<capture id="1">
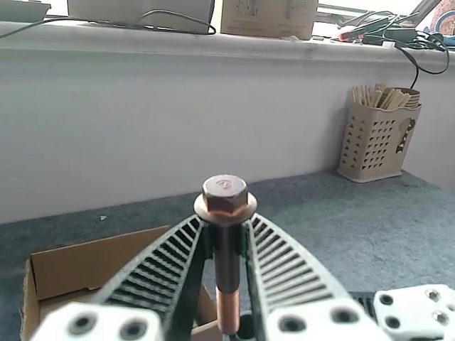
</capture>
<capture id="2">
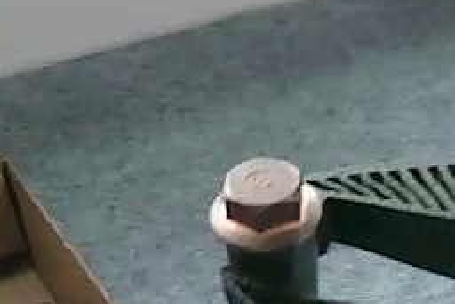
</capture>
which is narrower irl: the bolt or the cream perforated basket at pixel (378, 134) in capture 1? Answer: the bolt
